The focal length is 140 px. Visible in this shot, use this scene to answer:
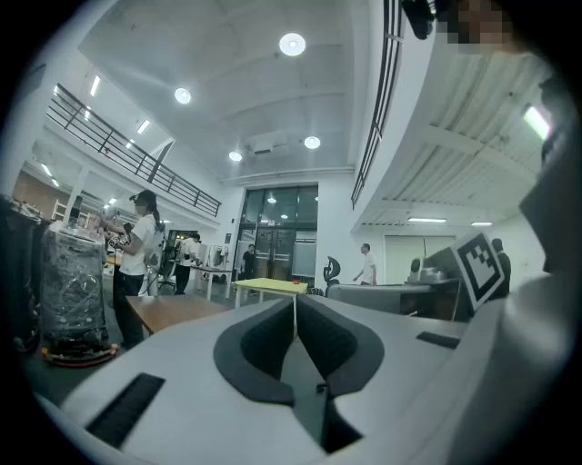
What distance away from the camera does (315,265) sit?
191.41 inches

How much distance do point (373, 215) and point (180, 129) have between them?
7.216 m

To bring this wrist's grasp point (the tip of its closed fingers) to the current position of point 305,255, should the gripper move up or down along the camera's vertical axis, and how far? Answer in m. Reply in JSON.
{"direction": "down", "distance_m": 0.892}

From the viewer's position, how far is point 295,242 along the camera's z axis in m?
5.299

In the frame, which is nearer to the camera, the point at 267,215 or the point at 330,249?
the point at 330,249

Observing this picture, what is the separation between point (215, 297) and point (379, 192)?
14.433ft

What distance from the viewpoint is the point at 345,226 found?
480.8cm

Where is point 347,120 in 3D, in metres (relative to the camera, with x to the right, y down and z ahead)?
(1.720, -3.499, 3.477)

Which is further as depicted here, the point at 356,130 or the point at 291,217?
the point at 291,217

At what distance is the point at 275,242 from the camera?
17.961ft

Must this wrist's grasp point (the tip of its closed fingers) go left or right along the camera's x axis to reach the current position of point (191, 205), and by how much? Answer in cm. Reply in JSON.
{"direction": "left", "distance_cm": 379.2}

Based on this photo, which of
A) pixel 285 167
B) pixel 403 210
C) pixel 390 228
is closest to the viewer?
pixel 403 210

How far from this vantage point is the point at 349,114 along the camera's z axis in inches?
129.52

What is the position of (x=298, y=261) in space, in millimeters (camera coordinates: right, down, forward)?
(202, 1151, 5078)

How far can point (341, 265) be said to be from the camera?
444.4 cm

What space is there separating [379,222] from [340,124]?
11.464 feet

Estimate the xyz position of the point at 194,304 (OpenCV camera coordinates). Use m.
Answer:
(-0.706, 0.529, 0.782)

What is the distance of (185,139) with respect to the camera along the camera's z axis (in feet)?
12.245

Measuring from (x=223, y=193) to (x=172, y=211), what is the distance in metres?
2.896

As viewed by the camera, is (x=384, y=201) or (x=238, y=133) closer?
(x=384, y=201)

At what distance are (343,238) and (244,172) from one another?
17.419 feet

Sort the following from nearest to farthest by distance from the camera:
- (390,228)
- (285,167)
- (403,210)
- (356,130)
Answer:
(403,210) → (356,130) → (390,228) → (285,167)

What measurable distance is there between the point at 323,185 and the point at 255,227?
3.336m

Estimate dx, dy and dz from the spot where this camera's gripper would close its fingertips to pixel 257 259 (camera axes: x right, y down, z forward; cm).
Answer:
(-145.2, 111.6, 530.2)

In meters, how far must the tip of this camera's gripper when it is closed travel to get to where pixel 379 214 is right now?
4.360

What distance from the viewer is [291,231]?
5460mm

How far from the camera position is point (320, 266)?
180.47 inches
